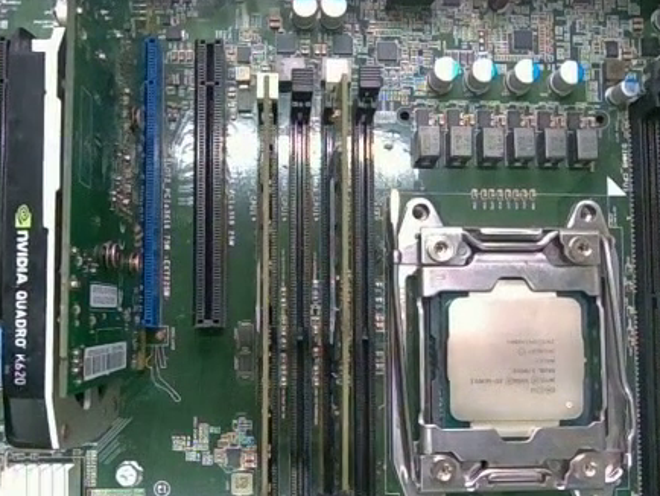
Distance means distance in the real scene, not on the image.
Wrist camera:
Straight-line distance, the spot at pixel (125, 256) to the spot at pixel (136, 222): 15 mm.
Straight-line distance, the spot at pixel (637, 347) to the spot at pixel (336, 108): 126 mm.
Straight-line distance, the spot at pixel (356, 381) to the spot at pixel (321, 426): 18 mm.
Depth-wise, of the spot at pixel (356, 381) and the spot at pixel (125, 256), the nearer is the spot at pixel (125, 256).
